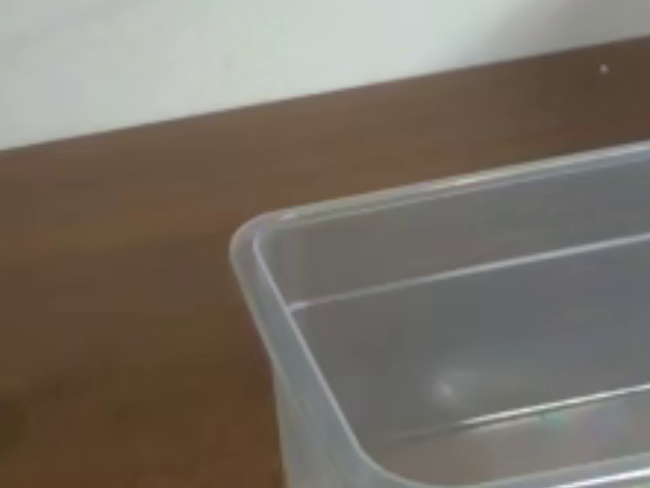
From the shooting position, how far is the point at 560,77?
0.649 meters

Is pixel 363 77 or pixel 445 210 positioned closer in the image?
pixel 445 210

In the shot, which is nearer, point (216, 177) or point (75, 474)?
point (75, 474)

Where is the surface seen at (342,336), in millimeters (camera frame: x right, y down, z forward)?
(4, 31, 333)

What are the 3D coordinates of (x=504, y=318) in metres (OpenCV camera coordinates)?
(0.059, 0.026, 0.351)

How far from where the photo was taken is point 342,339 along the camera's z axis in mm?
334

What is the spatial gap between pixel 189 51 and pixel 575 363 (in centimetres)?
33.4

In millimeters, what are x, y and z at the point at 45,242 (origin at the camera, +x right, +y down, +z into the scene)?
(-148, -1, 490)

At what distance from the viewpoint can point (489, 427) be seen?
36.8 cm

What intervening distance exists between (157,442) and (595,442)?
0.155 meters

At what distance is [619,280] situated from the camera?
1.172 ft

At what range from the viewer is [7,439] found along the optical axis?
14.13 inches

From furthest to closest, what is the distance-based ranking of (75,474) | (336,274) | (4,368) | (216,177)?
1. (216,177)
2. (4,368)
3. (75,474)
4. (336,274)

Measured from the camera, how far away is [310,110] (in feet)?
2.038

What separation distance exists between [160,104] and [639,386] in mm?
348

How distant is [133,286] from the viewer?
0.452 m

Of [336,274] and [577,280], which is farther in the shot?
[577,280]

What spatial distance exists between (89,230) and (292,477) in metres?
0.229

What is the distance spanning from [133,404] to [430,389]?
11.5 cm

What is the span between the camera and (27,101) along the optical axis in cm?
58.3

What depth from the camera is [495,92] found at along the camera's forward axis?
25.00 inches

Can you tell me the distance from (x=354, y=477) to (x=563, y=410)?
0.596 feet

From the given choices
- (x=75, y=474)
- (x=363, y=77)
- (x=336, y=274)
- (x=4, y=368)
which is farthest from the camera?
(x=363, y=77)
